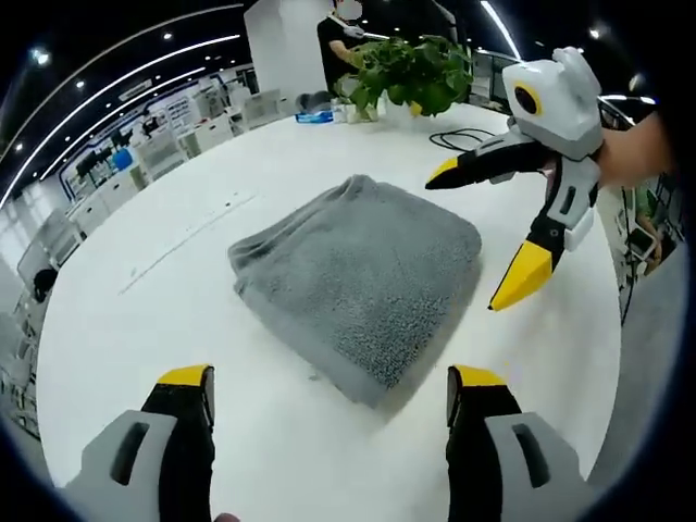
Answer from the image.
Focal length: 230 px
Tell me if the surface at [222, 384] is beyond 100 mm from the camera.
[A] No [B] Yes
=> [B] Yes
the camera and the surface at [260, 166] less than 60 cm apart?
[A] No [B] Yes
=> [B] Yes
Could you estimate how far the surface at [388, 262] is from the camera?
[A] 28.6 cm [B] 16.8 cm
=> [B] 16.8 cm
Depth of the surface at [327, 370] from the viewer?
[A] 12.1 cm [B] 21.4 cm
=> [A] 12.1 cm
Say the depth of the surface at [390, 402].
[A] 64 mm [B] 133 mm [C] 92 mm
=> [B] 133 mm
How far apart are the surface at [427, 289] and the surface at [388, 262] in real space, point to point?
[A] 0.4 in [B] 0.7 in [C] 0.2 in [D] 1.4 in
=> [D] 1.4 in
